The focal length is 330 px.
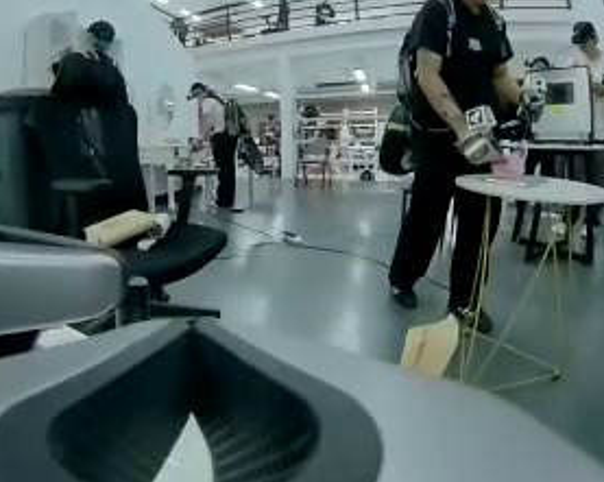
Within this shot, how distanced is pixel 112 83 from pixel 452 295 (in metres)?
1.87

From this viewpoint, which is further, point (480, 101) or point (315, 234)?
point (315, 234)

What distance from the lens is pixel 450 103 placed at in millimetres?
1214

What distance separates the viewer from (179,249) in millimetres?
1077

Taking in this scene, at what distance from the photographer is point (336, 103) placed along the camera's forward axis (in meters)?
6.11

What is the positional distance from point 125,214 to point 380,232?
7.537 ft

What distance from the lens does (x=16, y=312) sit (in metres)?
0.09

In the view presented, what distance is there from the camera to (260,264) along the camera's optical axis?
7.135ft

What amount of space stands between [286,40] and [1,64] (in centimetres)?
478.0

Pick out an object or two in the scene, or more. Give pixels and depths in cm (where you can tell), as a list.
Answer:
- round table (530, 195)
- office chair (162, 247): 106.4 cm

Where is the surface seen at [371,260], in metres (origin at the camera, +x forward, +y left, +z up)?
(2.324, -0.470, -0.136)

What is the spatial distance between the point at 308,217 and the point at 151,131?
207.4 centimetres

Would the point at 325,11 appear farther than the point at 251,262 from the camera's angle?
Yes

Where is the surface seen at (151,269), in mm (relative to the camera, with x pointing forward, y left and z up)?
(906, 432, -98)

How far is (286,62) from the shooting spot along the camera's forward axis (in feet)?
17.25

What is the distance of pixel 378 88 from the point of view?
19.546ft

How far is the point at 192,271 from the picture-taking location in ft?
3.50

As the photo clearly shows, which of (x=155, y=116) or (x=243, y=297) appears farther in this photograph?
(x=155, y=116)
